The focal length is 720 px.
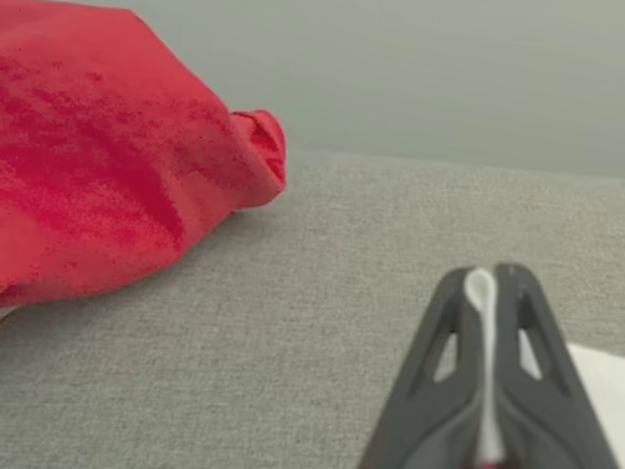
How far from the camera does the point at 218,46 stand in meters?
0.658

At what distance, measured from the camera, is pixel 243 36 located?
0.651 m

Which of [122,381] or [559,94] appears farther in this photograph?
[559,94]

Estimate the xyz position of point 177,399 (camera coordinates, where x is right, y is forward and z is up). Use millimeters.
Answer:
(-42, 242, -53)

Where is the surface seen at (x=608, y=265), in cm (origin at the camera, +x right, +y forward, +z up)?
(13.0, 30.4, -1.3)

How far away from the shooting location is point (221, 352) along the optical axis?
0.847 ft

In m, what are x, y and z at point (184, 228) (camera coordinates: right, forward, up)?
(-0.046, 0.279, 0.002)

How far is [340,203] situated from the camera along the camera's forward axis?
1.117ft

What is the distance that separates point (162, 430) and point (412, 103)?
0.497m

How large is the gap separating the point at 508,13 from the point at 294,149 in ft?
1.074

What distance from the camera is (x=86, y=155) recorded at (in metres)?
0.265

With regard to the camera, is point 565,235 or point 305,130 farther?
point 305,130

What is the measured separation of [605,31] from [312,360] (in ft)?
1.642

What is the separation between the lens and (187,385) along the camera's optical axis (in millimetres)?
246

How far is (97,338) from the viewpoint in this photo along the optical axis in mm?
263

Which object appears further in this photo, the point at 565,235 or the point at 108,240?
the point at 565,235

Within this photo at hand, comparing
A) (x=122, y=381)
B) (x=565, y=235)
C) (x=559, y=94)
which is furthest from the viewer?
(x=559, y=94)

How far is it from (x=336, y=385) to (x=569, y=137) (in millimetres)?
519

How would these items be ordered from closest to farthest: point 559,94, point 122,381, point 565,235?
1. point 122,381
2. point 565,235
3. point 559,94

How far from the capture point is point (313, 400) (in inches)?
9.45

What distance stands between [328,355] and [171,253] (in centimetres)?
7.1

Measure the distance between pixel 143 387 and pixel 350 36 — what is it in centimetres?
46.4

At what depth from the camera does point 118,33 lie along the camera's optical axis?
0.274 m
